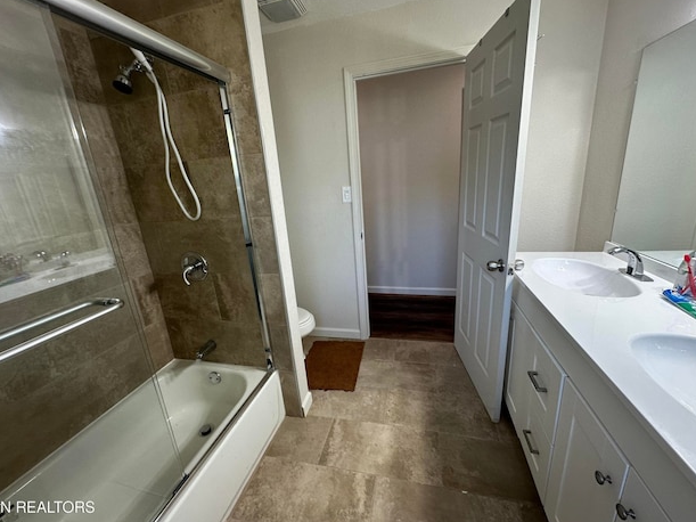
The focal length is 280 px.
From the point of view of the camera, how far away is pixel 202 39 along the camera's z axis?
3.94 feet

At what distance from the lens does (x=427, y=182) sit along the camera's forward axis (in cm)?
287

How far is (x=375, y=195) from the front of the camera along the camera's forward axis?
3.03m

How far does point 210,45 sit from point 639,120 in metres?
2.04

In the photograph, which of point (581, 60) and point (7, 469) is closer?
point (7, 469)

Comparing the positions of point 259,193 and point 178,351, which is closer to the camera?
point 259,193

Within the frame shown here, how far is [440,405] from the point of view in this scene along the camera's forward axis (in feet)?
5.57

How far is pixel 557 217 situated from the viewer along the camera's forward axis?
184cm

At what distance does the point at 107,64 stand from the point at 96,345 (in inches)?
55.5

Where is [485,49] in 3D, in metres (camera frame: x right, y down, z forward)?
(0.69, -1.06, 1.40)

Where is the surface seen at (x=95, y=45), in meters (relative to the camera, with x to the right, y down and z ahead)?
(-1.27, -1.09, 1.37)

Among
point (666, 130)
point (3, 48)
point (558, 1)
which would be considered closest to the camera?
point (3, 48)

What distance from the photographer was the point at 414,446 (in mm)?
1465

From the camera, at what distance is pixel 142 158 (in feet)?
4.81

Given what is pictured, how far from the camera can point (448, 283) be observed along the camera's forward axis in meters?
3.14

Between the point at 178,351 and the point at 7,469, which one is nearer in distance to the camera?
the point at 7,469

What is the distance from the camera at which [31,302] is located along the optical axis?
1.13 meters

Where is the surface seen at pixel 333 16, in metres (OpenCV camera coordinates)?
(-0.10, -1.60, 1.80)

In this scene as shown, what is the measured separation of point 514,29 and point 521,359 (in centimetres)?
143

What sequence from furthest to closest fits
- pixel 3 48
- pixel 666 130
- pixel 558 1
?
1. pixel 558 1
2. pixel 666 130
3. pixel 3 48

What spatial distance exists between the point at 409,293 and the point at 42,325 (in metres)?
2.92

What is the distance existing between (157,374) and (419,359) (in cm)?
174

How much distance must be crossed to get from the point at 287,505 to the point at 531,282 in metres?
1.47
